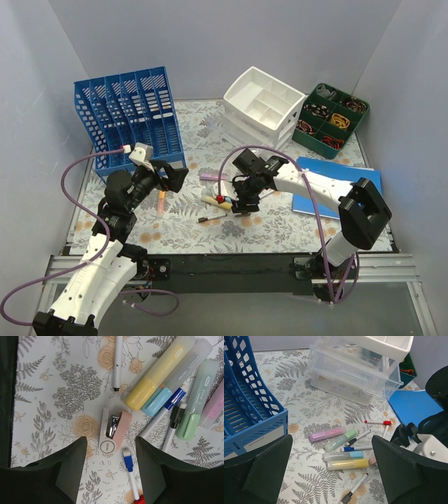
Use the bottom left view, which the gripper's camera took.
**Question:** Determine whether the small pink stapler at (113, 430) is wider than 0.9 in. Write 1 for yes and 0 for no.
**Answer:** 1

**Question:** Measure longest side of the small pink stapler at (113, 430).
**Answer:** The longest visible dimension of the small pink stapler at (113, 430) is 2.2 in.

